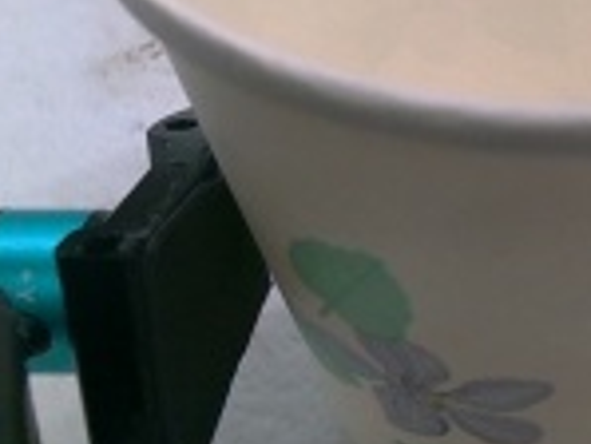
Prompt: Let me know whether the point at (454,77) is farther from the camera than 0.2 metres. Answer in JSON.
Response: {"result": false}

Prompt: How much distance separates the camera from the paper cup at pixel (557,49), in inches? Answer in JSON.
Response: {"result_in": 3.6}

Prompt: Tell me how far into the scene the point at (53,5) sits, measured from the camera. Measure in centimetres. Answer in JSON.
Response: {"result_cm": 19.0}

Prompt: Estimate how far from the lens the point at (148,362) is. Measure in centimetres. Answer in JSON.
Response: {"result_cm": 7.8}

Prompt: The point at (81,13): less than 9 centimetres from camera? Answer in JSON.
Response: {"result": false}

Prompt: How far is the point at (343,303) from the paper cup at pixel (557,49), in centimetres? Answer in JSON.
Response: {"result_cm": 4.4}

